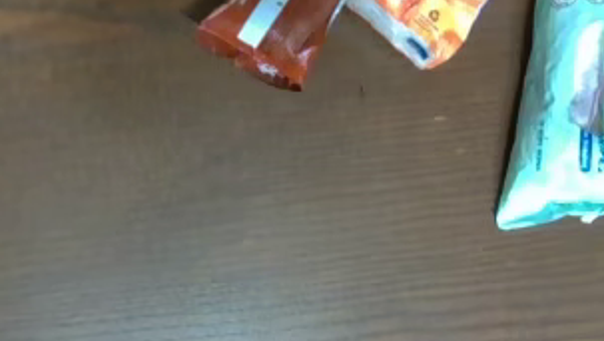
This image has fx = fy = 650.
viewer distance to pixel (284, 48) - 26.6 centimeters.
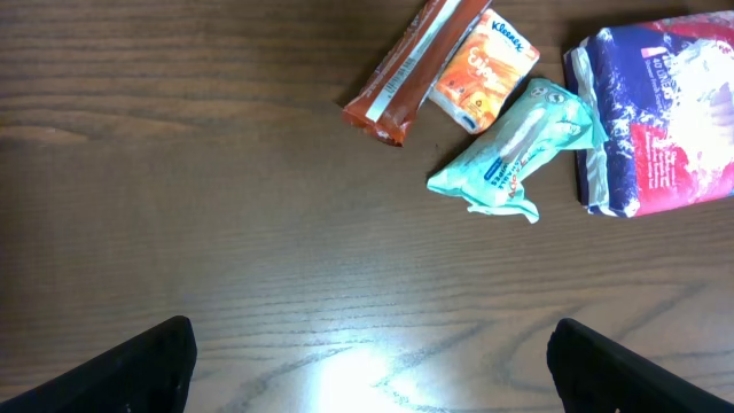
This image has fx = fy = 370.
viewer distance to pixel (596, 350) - 7.7 centimeters.
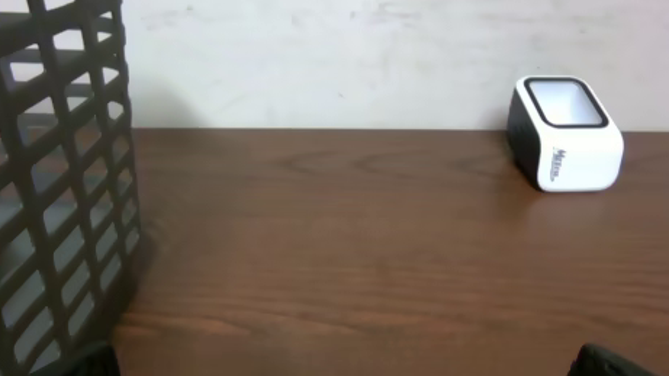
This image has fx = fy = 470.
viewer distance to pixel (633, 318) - 32.9 centimeters.
